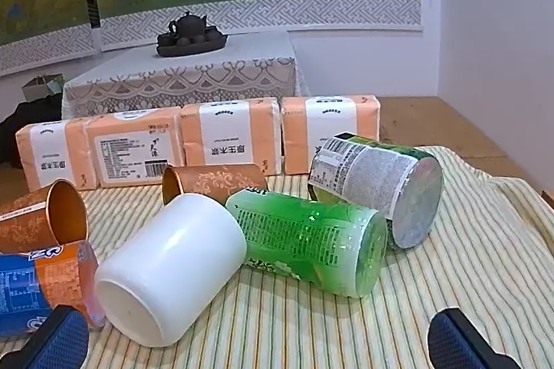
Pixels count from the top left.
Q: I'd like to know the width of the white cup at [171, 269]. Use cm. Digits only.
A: 6.8
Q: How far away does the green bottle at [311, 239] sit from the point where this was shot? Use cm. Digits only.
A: 27.4
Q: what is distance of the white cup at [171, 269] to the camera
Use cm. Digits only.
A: 24.2
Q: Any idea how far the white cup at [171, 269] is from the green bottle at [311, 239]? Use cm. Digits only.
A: 9.6
